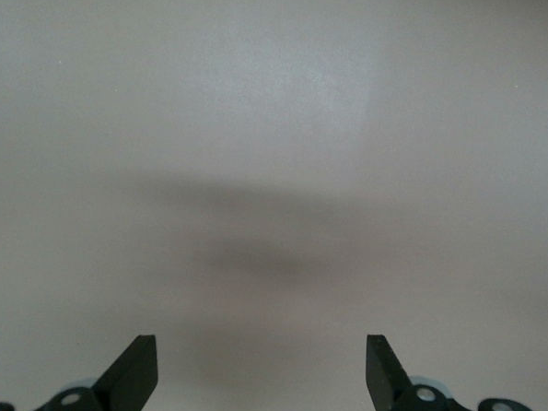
Prompt: depth from camera for the spot at <21, 350>
Use a full sentence.
Response: The image puts the spot at <21, 350> at a depth of 0.516 m.

Prompt: Range to the spot at <534, 242>? Use a full sentence.
Response: From the lens, the spot at <534, 242> is about 0.481 m away.

Prompt: From where this photo was taken, how far away is the spot at <526, 255>? Use a full sentence.
Response: In camera coordinates, the spot at <526, 255> has a depth of 0.486 m.

Prompt: Please tell me the depth of the spot at <528, 105> as seen from the camera. Use a full sentence.
Response: The distance from the camera to the spot at <528, 105> is 0.443 m.

